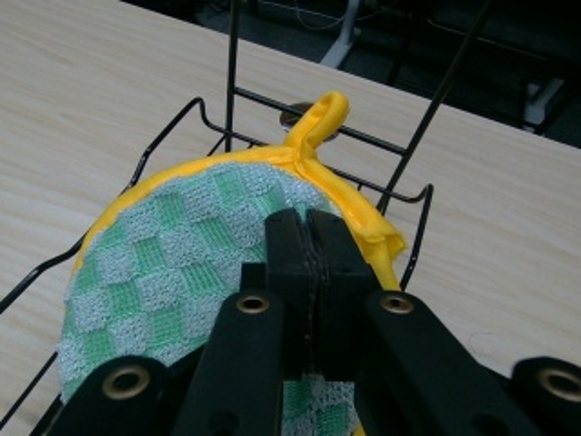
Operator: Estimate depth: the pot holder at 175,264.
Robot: 0.105 m.
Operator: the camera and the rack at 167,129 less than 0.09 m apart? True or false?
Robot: False.
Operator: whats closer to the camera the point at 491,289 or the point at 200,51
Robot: The point at 491,289.
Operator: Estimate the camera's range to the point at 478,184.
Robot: 0.305 m.
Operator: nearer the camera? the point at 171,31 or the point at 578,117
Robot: The point at 171,31.
